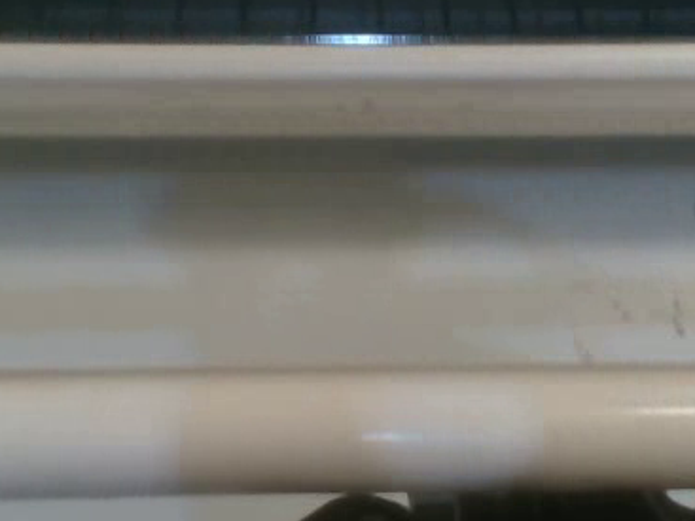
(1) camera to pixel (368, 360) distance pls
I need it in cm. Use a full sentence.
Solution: Pixel (368, 360) lies at roughly 37.4 cm from the camera.
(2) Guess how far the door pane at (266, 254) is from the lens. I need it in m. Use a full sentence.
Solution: From where the picture was taken, the door pane at (266, 254) is about 0.399 m away.
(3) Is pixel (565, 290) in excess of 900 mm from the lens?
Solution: nope
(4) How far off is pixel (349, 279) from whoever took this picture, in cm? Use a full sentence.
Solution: The z-distance from the camera to pixel (349, 279) is 39.4 cm.
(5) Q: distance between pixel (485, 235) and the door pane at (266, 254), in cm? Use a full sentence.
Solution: The 3D distance between pixel (485, 235) and the door pane at (266, 254) comes to 7.8 cm.
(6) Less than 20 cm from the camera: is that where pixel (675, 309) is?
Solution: nope
